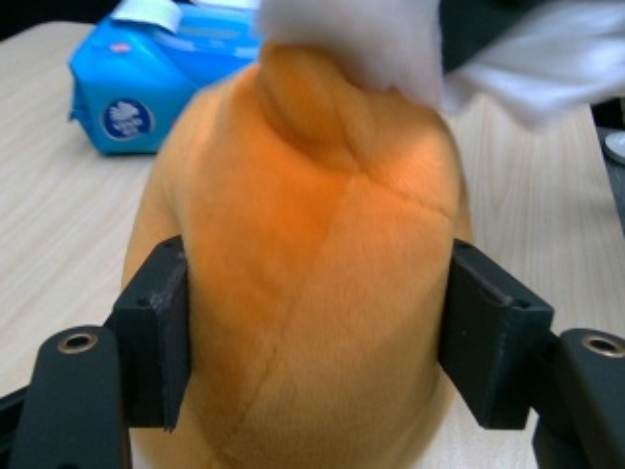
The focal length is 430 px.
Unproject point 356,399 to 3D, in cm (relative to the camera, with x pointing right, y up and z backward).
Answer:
(0.8, -2.9, -7.6)

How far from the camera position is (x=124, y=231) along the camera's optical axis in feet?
0.801

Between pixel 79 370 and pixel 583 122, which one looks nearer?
pixel 79 370

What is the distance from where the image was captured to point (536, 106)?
0.091 meters

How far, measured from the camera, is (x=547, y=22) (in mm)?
88

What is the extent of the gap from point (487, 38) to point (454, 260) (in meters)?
0.045

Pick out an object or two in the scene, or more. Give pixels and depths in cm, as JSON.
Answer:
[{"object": "orange plush toy", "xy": [319, 255], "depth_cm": 7.5}]

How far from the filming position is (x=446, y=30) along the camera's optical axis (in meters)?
0.088

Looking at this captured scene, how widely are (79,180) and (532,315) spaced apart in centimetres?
28.8

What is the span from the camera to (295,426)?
2.95 inches

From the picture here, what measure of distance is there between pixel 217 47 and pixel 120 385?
0.266 metres

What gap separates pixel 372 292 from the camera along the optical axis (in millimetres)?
75

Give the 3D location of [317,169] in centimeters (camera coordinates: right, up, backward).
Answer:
(0.1, 1.4, -9.2)

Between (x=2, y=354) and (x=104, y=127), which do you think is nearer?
(x=2, y=354)

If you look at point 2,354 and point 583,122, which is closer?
point 2,354

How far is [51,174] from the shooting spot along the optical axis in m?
0.281

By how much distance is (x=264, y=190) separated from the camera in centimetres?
7.7
